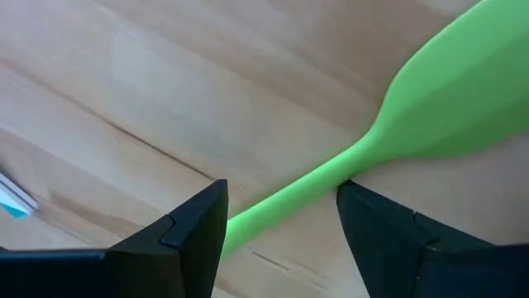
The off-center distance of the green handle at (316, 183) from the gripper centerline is 9 millimeters to the right.
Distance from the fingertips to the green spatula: 63 millimeters.
